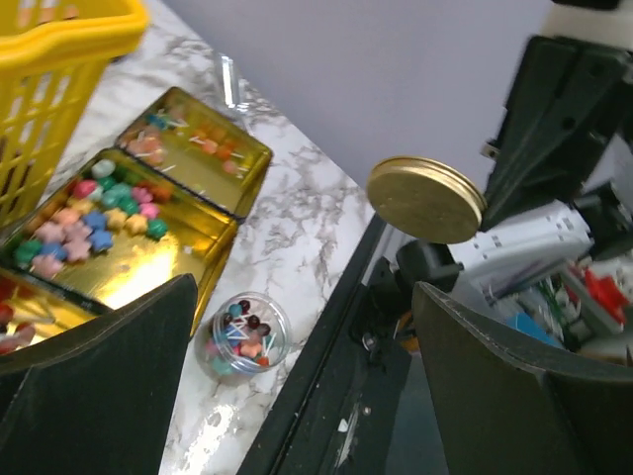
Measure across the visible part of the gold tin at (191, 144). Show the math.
Real size ≈ 17.6 cm
Opposite edges: (142, 114), (261, 187)
Apparent size = √((261 - 142)² + (187 - 114)²) = 140 px
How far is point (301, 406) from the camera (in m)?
0.453
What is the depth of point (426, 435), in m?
0.529
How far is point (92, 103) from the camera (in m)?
0.501
